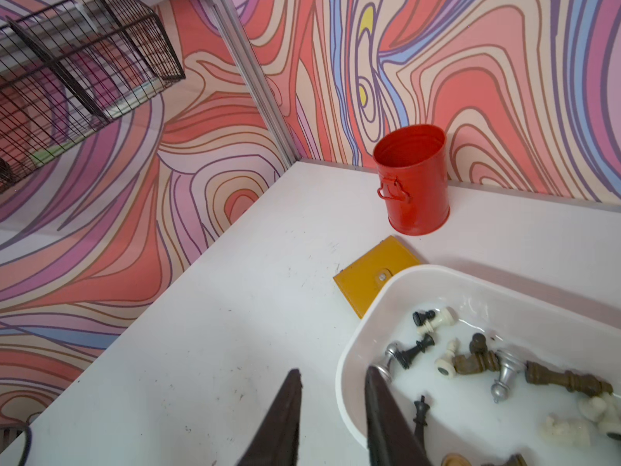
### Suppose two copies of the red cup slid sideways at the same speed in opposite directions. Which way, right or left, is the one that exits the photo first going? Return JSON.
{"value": "right"}

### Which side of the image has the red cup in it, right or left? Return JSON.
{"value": "right"}

